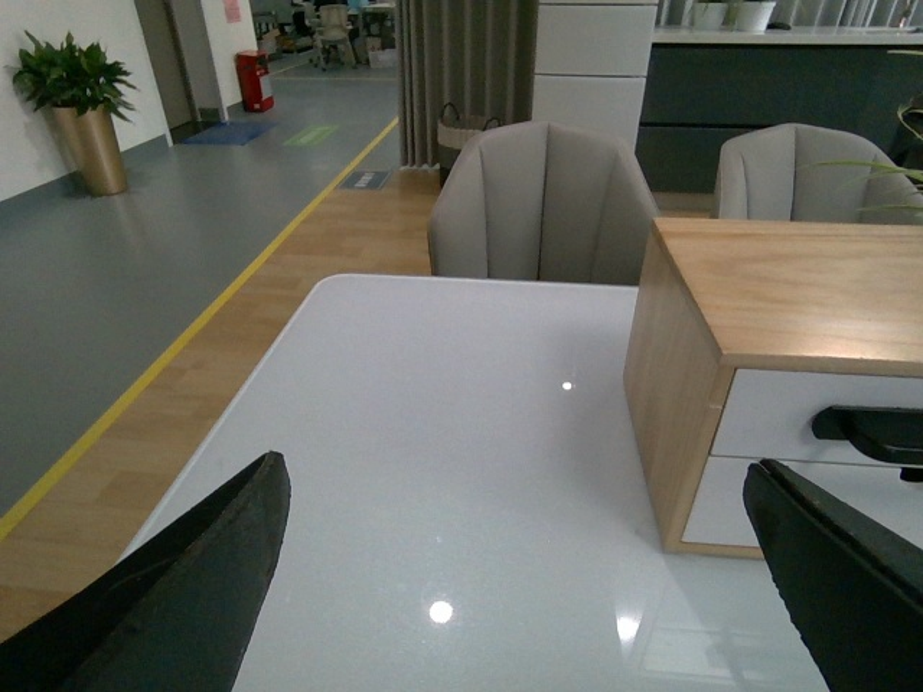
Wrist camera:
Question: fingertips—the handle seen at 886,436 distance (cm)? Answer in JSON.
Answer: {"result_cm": 38.1}

